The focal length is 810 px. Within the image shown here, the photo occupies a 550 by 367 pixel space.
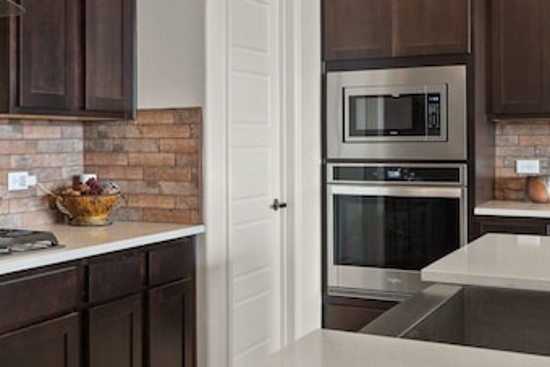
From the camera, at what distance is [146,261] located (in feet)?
10.8

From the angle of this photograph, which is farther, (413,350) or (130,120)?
(130,120)

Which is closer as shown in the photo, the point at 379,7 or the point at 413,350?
the point at 413,350

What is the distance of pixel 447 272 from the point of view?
231cm

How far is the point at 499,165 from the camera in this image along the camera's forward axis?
5200mm

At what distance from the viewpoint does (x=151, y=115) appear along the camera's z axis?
380 centimetres

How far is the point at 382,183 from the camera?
15.9ft

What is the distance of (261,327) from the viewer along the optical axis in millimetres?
4461

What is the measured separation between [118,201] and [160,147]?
33 centimetres

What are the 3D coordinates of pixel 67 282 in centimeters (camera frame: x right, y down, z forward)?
(-73, 35, 281)

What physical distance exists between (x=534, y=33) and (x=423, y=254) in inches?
56.7

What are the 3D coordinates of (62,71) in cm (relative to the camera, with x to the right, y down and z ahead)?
(-89, -47, 331)

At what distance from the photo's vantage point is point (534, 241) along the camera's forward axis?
304 cm

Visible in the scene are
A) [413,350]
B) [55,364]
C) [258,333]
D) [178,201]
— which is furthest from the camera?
[258,333]

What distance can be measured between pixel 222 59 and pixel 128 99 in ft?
1.60

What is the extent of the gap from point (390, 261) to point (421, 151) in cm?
67

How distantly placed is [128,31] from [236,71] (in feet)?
2.23

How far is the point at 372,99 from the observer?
16.0 feet

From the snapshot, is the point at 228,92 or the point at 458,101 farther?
the point at 458,101

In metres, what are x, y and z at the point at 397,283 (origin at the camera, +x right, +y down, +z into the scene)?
(0.71, 0.58, 4.85)

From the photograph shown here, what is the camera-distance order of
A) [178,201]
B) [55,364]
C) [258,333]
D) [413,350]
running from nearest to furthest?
[413,350] → [55,364] → [178,201] → [258,333]

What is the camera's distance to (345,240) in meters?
4.97

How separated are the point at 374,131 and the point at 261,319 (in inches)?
51.2
